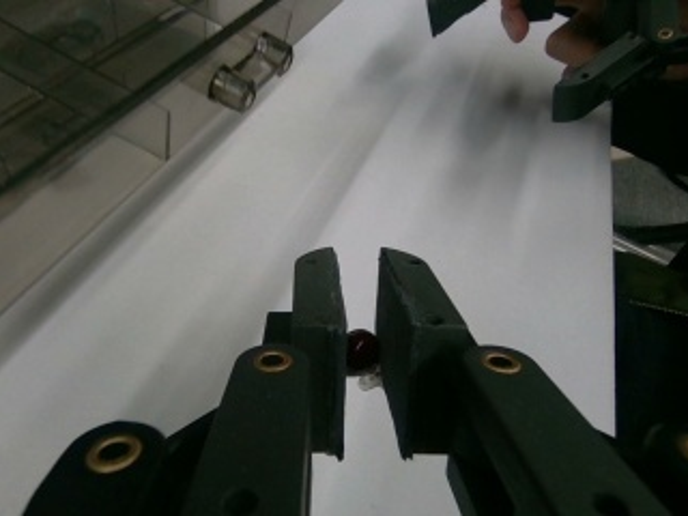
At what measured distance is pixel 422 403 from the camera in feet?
0.254

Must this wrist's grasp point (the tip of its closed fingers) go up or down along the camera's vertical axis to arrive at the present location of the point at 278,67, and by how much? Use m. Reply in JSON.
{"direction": "up", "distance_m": 0.068}

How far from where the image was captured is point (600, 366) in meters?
0.218

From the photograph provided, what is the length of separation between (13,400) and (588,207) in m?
0.298

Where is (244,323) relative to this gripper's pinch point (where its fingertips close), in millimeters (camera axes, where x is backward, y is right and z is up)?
(-69, -43, -18)

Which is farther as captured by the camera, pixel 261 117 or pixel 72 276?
pixel 261 117

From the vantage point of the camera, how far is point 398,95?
0.990ft

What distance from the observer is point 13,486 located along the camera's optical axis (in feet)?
0.434

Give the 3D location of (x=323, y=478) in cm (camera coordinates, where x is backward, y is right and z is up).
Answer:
(-15.8, -0.7, -7.5)

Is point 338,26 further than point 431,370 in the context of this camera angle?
Yes

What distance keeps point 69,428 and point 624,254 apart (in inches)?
17.41

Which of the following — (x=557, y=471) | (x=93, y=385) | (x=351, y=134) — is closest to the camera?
(x=557, y=471)

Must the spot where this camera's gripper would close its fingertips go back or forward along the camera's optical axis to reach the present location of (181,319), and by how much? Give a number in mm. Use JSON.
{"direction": "forward", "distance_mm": 63}

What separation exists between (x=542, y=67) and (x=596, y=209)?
150 mm

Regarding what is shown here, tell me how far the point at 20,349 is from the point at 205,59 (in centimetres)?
11.8

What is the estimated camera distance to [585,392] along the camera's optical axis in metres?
0.208

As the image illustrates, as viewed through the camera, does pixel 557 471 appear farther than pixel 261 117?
No

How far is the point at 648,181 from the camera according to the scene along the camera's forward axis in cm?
154.5

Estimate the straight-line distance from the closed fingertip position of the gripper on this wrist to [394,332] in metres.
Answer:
0.028

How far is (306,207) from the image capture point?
0.227 meters

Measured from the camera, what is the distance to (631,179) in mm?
1524

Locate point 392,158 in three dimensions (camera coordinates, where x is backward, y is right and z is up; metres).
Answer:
(-0.265, 0.027, 0.056)

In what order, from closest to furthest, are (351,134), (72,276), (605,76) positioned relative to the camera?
(72,276) → (605,76) → (351,134)

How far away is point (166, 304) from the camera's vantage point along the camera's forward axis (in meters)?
0.178

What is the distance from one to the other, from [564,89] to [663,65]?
1.86 inches

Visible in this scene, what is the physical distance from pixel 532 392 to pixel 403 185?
198 mm

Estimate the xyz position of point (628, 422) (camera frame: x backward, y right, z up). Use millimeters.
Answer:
(-309, 182, -106)
